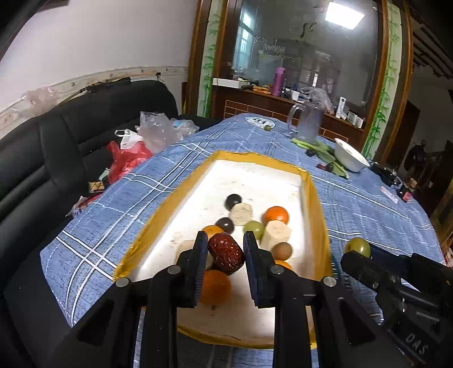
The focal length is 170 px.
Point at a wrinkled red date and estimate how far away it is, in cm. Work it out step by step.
Position in the image: (225, 252)
Endpoints: (212, 260), (239, 245)
Span in pixels = sqrt((239 - 212)**2 + (260 - 245)**2) = 31 px
Real span ~ 2.1 cm
Depth = focal length * real span / span in pixels = 170 * 2.1 / 31 = 11.5 cm
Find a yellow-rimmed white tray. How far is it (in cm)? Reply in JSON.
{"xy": [254, 156], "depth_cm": 32.5}
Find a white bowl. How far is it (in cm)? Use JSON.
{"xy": [350, 155], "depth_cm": 41.1}
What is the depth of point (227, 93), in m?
1.209
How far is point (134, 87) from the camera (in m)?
0.878
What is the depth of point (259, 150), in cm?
42.5
